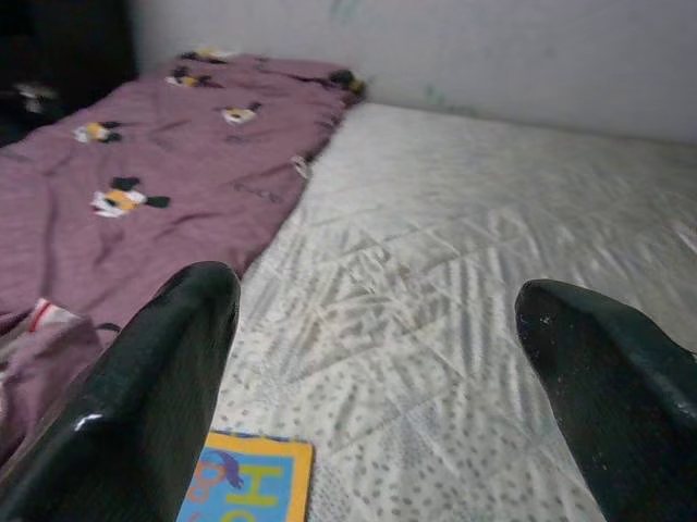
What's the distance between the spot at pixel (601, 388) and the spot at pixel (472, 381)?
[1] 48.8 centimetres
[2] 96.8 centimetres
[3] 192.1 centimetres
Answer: 1
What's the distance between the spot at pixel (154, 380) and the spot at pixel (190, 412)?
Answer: 1.6 centimetres
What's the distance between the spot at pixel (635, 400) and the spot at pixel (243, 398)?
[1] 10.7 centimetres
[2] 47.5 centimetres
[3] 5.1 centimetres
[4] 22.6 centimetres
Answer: 2
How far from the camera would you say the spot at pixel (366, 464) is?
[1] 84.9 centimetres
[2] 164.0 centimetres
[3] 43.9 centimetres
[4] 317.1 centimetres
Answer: 3
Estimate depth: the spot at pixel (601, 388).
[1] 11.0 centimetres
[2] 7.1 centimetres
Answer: 2
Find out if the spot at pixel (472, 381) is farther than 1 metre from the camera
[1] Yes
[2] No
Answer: 2
